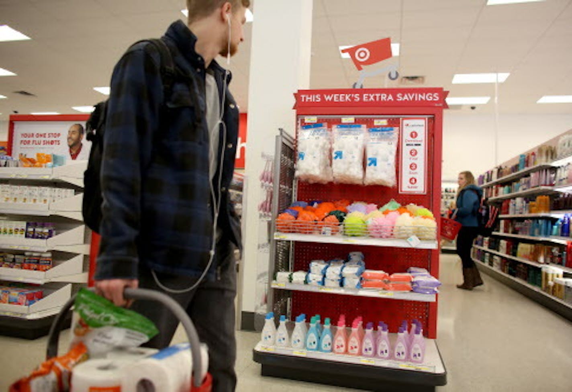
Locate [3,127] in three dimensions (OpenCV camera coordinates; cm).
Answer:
(-1083, -264, 1625)

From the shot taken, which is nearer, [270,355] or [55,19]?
[270,355]

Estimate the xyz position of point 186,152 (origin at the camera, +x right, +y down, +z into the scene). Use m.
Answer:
(-0.29, -0.13, 1.25)

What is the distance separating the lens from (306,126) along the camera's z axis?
317cm

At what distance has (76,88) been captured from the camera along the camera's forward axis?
1101 centimetres

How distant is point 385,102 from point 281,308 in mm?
1761

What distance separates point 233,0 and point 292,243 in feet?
7.43

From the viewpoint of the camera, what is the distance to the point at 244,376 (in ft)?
9.42

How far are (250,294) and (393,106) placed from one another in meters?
2.13

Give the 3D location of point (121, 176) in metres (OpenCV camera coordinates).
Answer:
(-0.43, -0.05, 1.12)

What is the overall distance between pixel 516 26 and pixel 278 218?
5.76m

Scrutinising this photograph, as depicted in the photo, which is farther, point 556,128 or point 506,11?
point 556,128

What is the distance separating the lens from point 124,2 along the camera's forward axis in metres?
6.24

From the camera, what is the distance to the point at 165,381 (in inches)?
31.7

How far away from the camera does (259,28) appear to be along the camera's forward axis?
4.10 meters

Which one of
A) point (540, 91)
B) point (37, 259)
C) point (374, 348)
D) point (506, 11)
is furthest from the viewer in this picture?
point (540, 91)

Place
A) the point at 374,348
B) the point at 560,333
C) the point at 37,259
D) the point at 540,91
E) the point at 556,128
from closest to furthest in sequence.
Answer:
the point at 374,348
the point at 37,259
the point at 560,333
the point at 540,91
the point at 556,128

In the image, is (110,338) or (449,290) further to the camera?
(449,290)

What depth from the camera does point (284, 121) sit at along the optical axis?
401 cm

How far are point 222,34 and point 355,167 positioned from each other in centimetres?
175

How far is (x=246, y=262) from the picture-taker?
161 inches

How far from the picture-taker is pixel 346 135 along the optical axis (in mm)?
3047

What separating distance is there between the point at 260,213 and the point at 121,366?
246 centimetres
